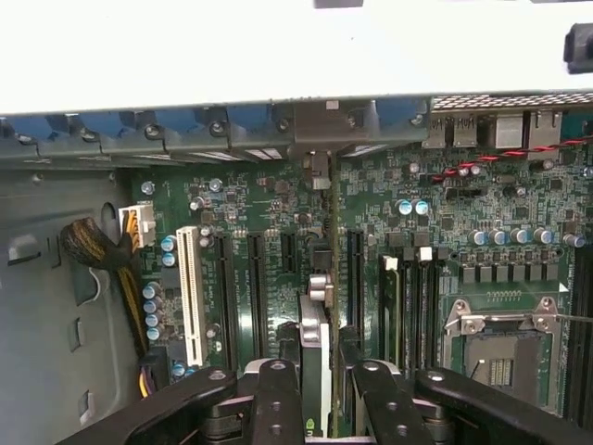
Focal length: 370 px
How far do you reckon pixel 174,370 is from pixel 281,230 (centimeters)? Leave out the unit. 11.3
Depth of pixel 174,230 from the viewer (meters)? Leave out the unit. 0.225
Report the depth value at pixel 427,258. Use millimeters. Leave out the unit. 209
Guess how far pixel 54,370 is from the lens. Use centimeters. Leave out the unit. 15.9
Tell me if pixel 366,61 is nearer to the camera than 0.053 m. No
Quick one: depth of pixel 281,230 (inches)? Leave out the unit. 8.9
